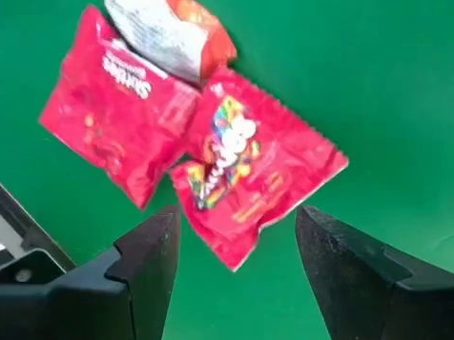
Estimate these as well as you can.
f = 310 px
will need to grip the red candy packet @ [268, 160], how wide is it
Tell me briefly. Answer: The width across the red candy packet @ [268, 160] works out to 2.7in.
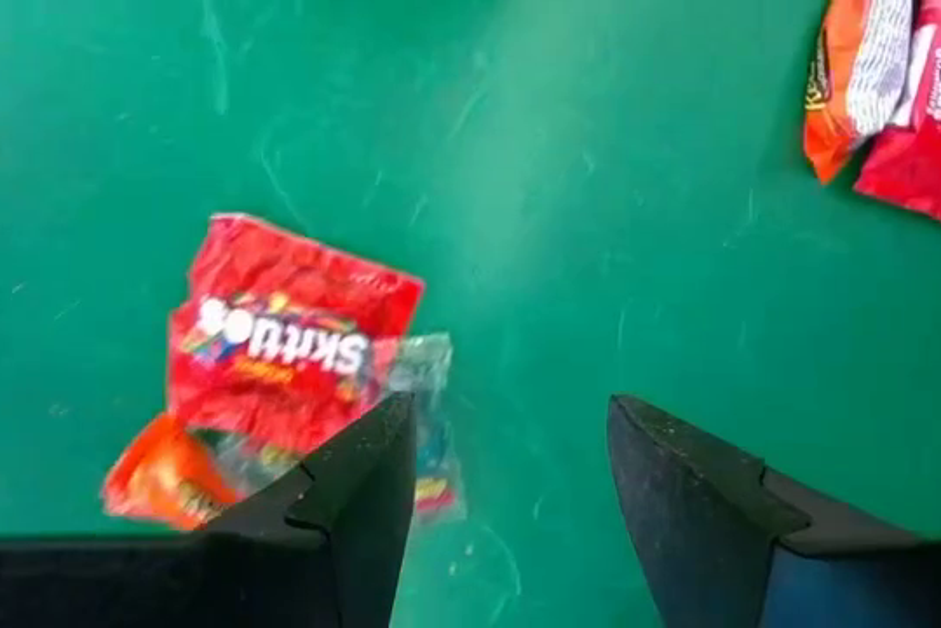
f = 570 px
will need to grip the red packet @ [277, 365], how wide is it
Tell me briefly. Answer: The width across the red packet @ [277, 365] works out to 3.0in.
